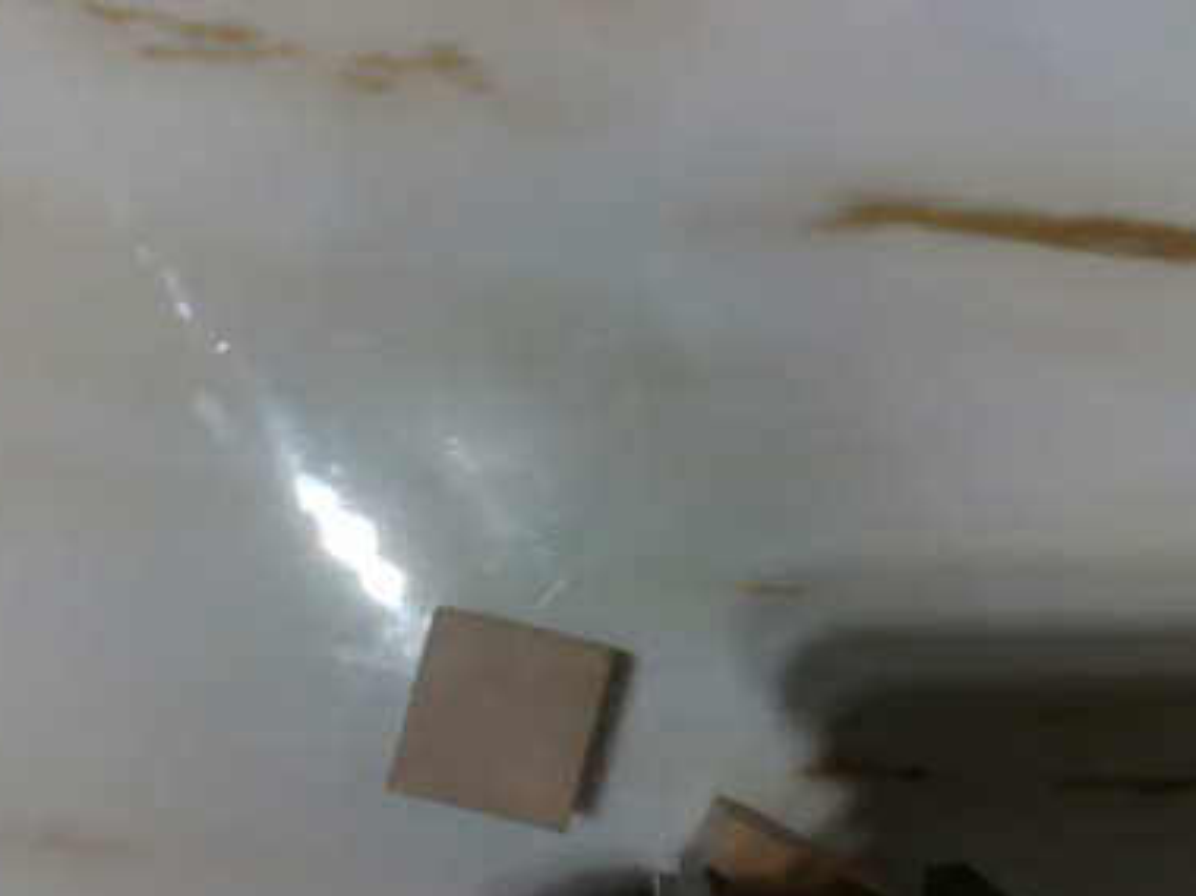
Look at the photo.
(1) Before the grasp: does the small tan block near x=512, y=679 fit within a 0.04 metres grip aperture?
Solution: yep
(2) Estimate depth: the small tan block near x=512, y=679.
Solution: roughly 0.219 metres
